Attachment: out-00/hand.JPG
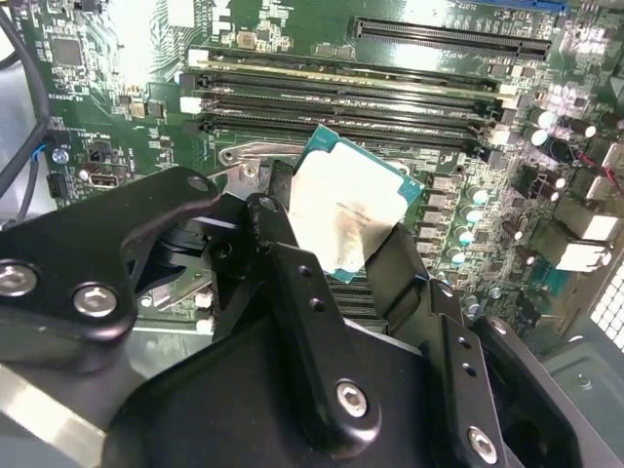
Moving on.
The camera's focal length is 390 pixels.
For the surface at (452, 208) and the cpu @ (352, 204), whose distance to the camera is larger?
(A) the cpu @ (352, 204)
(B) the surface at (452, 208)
(B) the surface at (452, 208)
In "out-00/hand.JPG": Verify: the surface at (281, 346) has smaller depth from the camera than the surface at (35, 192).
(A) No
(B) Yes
(B) Yes
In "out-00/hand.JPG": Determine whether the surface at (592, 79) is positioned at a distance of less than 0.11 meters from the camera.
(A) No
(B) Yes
(A) No
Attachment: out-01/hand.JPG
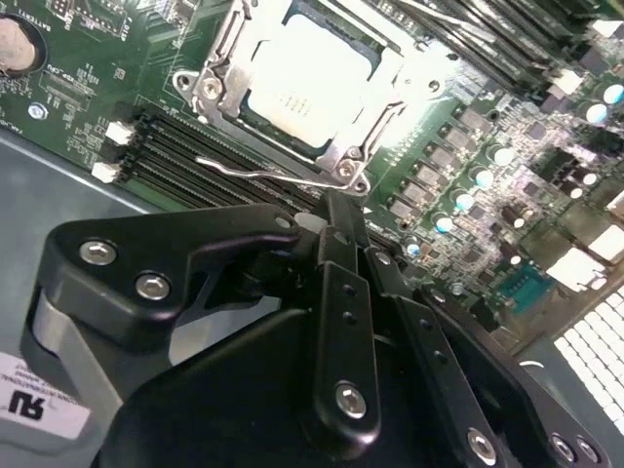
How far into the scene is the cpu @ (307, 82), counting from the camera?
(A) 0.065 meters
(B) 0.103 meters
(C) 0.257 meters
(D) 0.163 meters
(D) 0.163 meters
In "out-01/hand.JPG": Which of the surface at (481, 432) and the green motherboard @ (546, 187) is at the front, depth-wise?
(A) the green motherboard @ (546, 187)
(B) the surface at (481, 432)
(B) the surface at (481, 432)
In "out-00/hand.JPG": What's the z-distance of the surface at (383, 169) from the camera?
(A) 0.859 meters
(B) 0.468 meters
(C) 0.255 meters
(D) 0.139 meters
(D) 0.139 meters
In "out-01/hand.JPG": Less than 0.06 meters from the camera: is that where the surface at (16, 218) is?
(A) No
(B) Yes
(A) No
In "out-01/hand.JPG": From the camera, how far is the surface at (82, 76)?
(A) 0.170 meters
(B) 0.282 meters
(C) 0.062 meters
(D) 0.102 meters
(A) 0.170 meters
